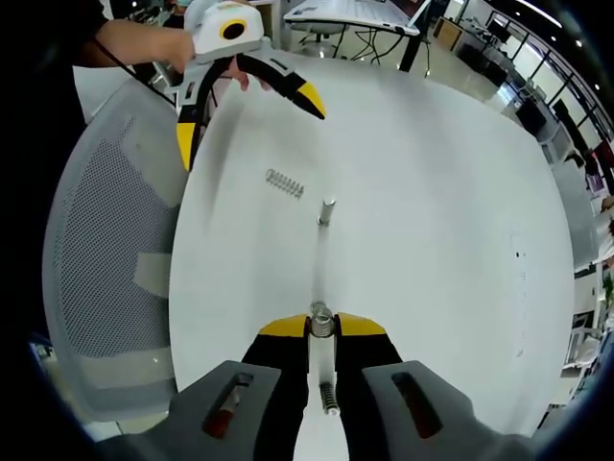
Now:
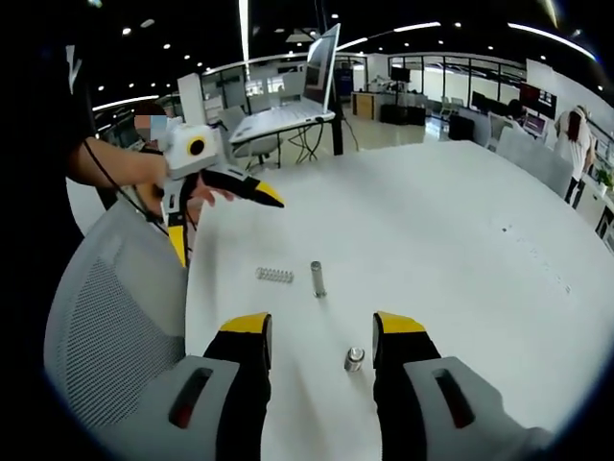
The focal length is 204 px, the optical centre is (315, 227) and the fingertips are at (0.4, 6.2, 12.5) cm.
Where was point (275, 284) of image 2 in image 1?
[281, 193]
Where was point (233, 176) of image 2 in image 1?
[275, 68]
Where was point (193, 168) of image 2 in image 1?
[226, 52]
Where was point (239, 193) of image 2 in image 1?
[277, 88]
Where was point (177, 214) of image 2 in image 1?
[191, 108]
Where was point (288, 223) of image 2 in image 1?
[323, 131]
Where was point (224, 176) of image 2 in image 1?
[265, 65]
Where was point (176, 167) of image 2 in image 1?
[202, 51]
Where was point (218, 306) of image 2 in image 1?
[217, 198]
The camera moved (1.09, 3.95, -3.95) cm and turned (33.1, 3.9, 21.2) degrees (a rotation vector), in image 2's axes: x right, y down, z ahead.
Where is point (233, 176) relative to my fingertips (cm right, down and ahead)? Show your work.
In image 1: (275, 68)
Lens distortion: too large to triangulate
Depth by eye ~ 27.1 cm
Right of the camera ~ -11.8 cm
Down from the camera ~ -7.4 cm
Offset = (right, down, depth) - fingertips = (-11.8, -7.4, 27.1) - (0.4, 6.2, 12.5) = (-12.2, -13.6, 14.6) cm
Would closing now pinch that exact spot? no
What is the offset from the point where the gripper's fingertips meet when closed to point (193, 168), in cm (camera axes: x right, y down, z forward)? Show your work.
In image 1: (226, 52)
Lens distortion: too large to triangulate
Depth by eye ~ 21.3 cm
Right of the camera ~ -15.2 cm
Down from the camera ~ -7.4 cm
Offset = (right, down, depth) - fingertips = (-15.2, -7.4, 21.3) - (0.4, 6.2, 12.5) = (-15.6, -13.6, 8.8) cm
Would closing now pinch that exact spot? no
